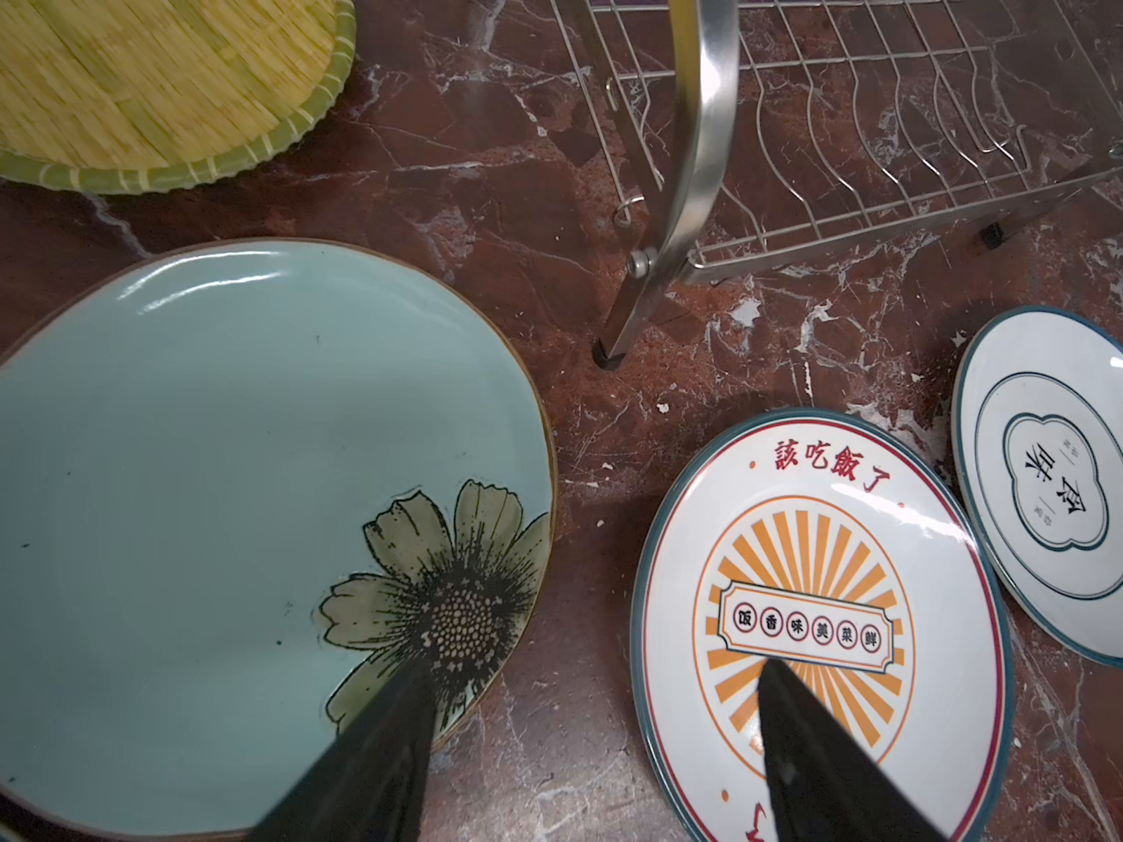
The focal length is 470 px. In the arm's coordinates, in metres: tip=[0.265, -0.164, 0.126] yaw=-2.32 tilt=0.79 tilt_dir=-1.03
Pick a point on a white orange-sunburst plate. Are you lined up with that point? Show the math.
White orange-sunburst plate: at (820, 583)
Spot straight below the gripper: (532, 634)
Gap right in the image: about 0.148 m
Gap up in the image: about 0.014 m
Image right, in the arm's axes = (cos(yaw), sin(yaw)) = (cos(-2.32), sin(-2.32)) = (-0.681, -0.732)
Image up, in the arm's axes = (-sin(yaw), cos(yaw)) = (0.732, -0.681)
Move = gap right * image right + gap up * image up = 0.148 * (-0.681, -0.732) + 0.014 * (0.732, -0.681) = (-0.091, -0.118) m
New position = tip + move = (0.265, -0.164) + (-0.091, -0.118) = (0.174, -0.282) m
Distance to move = sqrt((-0.091)^2 + (-0.118)^2) = 0.149 m
Lined up (within 0.02 m)? 0.149 >= 0.02, so no
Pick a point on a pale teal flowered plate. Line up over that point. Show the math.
Pale teal flowered plate: at (222, 511)
Spot straight below the gripper: (532, 634)
Gap right in the image: about -0.115 m
Gap up in the image: about 0.043 m
Image right, in the arm's axes = (cos(yaw), sin(yaw)) = (cos(-2.32), sin(-2.32)) = (-0.681, -0.732)
Image up, in the arm's axes = (-sin(yaw), cos(yaw)) = (0.732, -0.681)
Move = gap right * image right + gap up * image up = -0.115 * (-0.681, -0.732) + 0.043 * (0.732, -0.681) = (0.110, 0.055) m
New position = tip + move = (0.265, -0.164) + (0.110, 0.055) = (0.375, -0.109) m
Distance to move = sqrt(0.110^2 + 0.055^2) = 0.123 m
Lined up already (within 0.02 m)? 0.123 >= 0.02, so no
